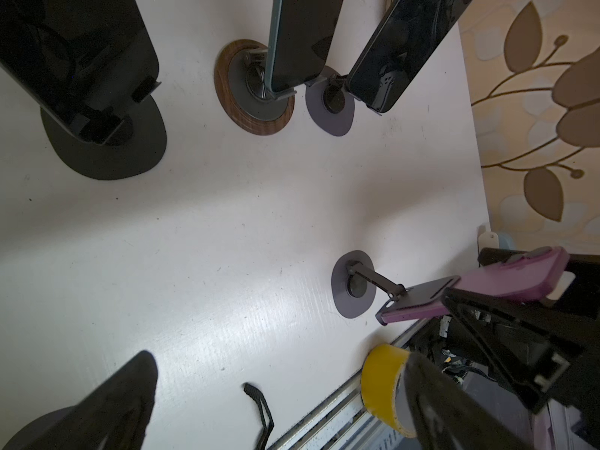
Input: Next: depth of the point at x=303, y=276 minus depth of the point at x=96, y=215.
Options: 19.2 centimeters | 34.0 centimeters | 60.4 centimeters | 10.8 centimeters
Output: 10.8 centimeters
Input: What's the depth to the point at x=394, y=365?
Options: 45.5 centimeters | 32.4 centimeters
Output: 32.4 centimeters
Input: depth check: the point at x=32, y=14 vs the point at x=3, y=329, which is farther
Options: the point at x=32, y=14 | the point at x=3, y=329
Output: the point at x=3, y=329
